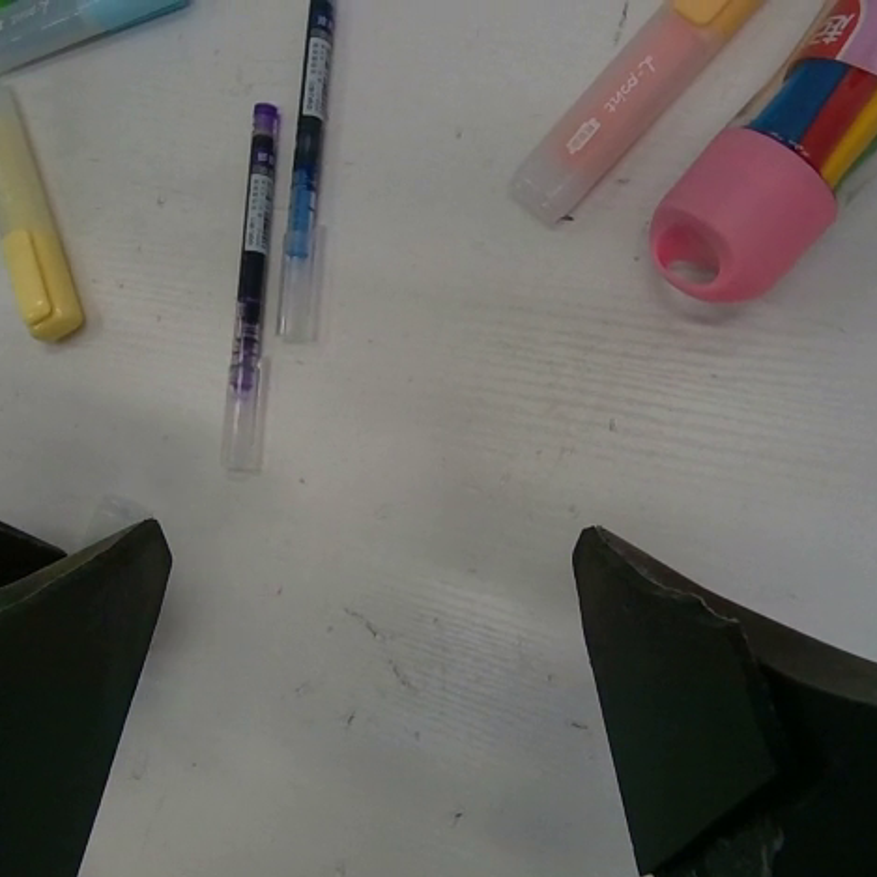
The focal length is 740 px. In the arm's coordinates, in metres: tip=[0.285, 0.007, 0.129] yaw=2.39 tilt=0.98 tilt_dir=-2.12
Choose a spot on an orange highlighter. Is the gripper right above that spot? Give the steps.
Orange highlighter: pixel (685, 36)
Where the gripper would land: (476, 528)
Error right in the image ≈ 0.072 m
Error up in the image ≈ 0.157 m
Image right, in the arm's axes = (cos(yaw), sin(yaw)) = (cos(2.39), sin(2.39)) = (-0.731, 0.683)
Image up, in the arm's axes = (-sin(yaw), cos(yaw)) = (-0.683, -0.731)
Move = error right · image right + error up · image up = 0.072 · (-0.731, 0.683) + 0.157 · (-0.683, -0.731) = (-0.160, -0.066) m
New position = tip + move = (0.285, 0.007) + (-0.160, -0.066) = (0.125, -0.059) m
Length of the move = √((-0.160)² + (-0.066)²) = 0.173 m
Lined up (within 0.02 m)? 0.173 ≥ 0.02, so no
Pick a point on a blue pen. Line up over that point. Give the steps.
Blue pen: pixel (301, 244)
Where the gripper would land: (476, 528)
Error right in the image ≈ -0.064 m
Error up in the image ≈ 0.107 m
Image right, in the arm's axes = (cos(yaw), sin(yaw)) = (cos(2.39), sin(2.39)) = (-0.731, 0.683)
Image up, in the arm's axes = (-sin(yaw), cos(yaw)) = (-0.683, -0.731)
Move = error right · image right + error up · image up = -0.064 · (-0.731, 0.683) + 0.107 · (-0.683, -0.731) = (-0.026, -0.122) m
New position = tip + move = (0.285, 0.007) + (-0.026, -0.122) = (0.259, -0.115) m
Length of the move = √((-0.026)² + (-0.122)²) = 0.125 m
Lined up before the move (within 0.02 m)? 0.125 ≥ 0.02, so no
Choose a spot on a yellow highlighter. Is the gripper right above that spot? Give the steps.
Yellow highlighter: pixel (49, 303)
Where the gripper would land: (476, 528)
Error right in the image ≈ -0.172 m
Error up in the image ≈ 0.089 m
Image right, in the arm's axes = (cos(yaw), sin(yaw)) = (cos(2.39), sin(2.39)) = (-0.731, 0.683)
Image up, in the arm's axes = (-sin(yaw), cos(yaw)) = (-0.683, -0.731)
Move = error right · image right + error up · image up = -0.172 · (-0.731, 0.683) + 0.089 · (-0.683, -0.731) = (0.065, -0.183) m
New position = tip + move = (0.285, 0.007) + (0.065, -0.183) = (0.350, -0.176) m
Length of the move = √(0.065² + (-0.183)²) = 0.194 m
Lined up (within 0.02 m)? 0.194 ≥ 0.02, so no
